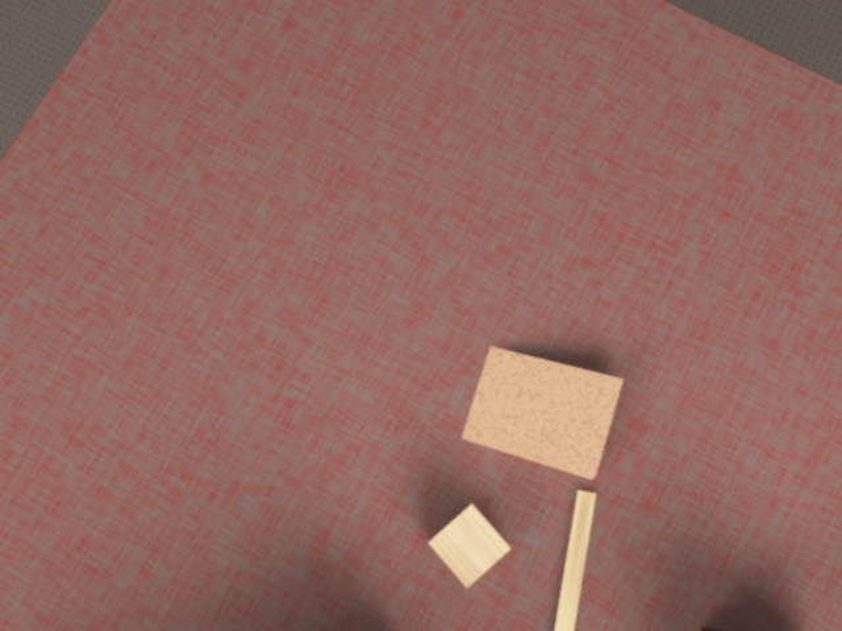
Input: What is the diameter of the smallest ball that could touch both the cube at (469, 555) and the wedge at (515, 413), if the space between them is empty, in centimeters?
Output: 3.3cm.
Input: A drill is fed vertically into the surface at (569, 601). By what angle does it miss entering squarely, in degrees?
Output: 0 degrees.
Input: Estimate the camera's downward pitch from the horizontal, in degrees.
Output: 76 degrees.
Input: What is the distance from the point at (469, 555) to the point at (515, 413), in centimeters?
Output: 8.1cm.
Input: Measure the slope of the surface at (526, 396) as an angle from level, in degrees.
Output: 15 degrees.
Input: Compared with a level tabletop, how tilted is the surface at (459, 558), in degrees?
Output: 0 degrees.
